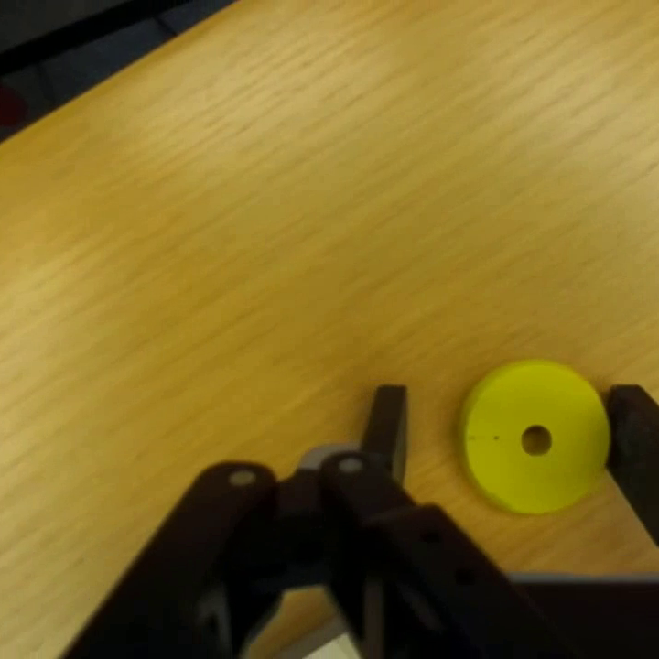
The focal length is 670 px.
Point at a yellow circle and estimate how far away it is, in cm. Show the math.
Position in the image: (534, 426)
Edges: (526, 360), (545, 512)
Span in the image = √((545 − 526)² + (512 − 360)²) = 153 px
Actual span ≈ 3.7 cm
Distance from the camera = focal length × actual span / span in the image = 670 × 3.7 / 153 = 16.2 cm
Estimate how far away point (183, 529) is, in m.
0.10
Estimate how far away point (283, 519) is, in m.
0.12
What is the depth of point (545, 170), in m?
0.17
